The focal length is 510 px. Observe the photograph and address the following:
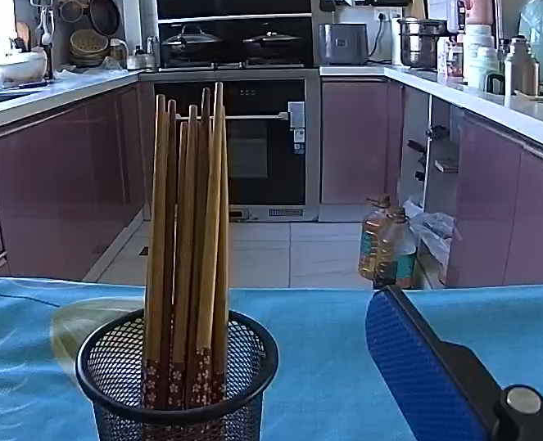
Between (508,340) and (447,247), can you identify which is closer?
(508,340)

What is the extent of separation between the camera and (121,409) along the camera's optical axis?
181mm

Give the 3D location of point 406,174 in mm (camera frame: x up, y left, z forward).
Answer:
(185, -597, 2152)

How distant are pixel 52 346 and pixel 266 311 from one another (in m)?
0.17

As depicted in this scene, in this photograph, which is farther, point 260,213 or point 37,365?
point 260,213

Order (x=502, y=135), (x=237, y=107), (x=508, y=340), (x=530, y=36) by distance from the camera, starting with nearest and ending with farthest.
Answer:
(x=508, y=340) < (x=502, y=135) < (x=530, y=36) < (x=237, y=107)

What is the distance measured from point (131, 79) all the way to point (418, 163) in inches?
54.27

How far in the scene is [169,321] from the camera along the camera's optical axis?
245 mm

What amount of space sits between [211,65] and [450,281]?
1591 millimetres

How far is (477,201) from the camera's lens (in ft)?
4.21

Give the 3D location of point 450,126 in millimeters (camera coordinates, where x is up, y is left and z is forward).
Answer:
(297, -621, 1622)

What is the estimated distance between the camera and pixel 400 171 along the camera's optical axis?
89.94 inches

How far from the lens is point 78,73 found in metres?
2.42

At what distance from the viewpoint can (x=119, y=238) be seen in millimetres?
2260

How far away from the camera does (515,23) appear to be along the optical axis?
1615 millimetres

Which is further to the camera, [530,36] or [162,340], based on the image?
[530,36]

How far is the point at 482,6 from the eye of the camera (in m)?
1.62

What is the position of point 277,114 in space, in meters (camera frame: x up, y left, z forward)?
(0.511, -0.034, 2.430)

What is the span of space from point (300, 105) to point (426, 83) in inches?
33.90

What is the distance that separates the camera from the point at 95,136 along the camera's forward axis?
1.93 metres

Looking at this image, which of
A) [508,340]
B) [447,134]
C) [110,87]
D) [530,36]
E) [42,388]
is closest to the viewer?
[42,388]

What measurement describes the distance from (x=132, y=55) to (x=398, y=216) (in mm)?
1743

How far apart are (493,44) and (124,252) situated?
1804mm
